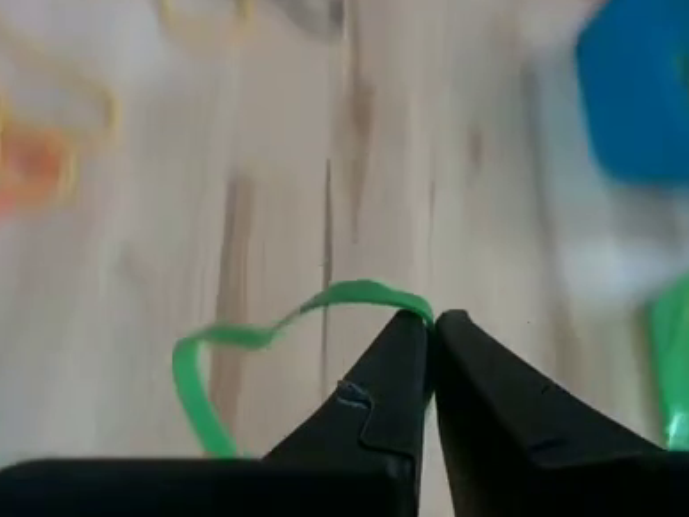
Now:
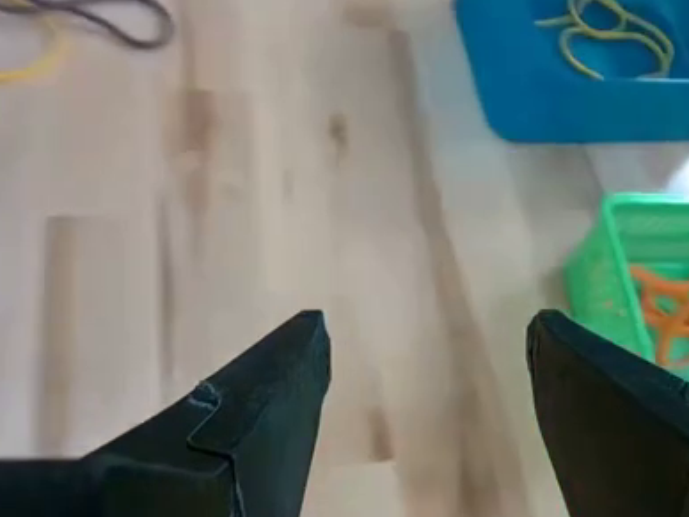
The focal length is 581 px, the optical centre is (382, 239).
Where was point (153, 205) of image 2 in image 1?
[321, 179]
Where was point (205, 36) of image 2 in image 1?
[371, 33]
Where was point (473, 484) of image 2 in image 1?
hidden
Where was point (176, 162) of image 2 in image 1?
[342, 144]
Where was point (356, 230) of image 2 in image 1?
[485, 236]
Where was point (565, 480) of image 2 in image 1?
on the gripper
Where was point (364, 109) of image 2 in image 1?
[497, 128]
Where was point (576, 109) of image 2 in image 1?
[684, 166]
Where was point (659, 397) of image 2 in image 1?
on the gripper
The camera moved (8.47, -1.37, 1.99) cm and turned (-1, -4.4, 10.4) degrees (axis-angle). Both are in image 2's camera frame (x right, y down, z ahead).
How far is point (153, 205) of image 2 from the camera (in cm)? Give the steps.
Same point in image 1: (321, 179)
Lens distortion: small
Corrected for the turn = (321, 179) rotated by (1, 4.4, -10.4) degrees = (355, 177)
Shift in x = 355 - 153 = 202 px
Pixels from centre = 355 - 382 = -27 px
Depth = (focal length · move right - pixels from centre · move ahead) / shift = (581 · 8.47 - (-27) · 1.99) / 202 = (4921.07 - (-53.73)) / 202 = 4974.8 / 202 = 24.6 cm
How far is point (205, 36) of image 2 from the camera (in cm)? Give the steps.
Same point in image 1: (371, 33)
Lens distortion: small
Corrected for the turn = (371, 33) rotated by (1, 4.4, -10.4) degrees = (377, 23)
Shift in x = 377 - 205 = 172 px
Pixels from centre = 377 - 382 = -5 px
Depth = (focal length · move right - pixels from centre · move ahead) / shift = (581 · 8.47 - (-5) · 1.99) / 172 = (4921.07 - (-9.95)) / 172 = 4931.02 / 172 = 28.7 cm
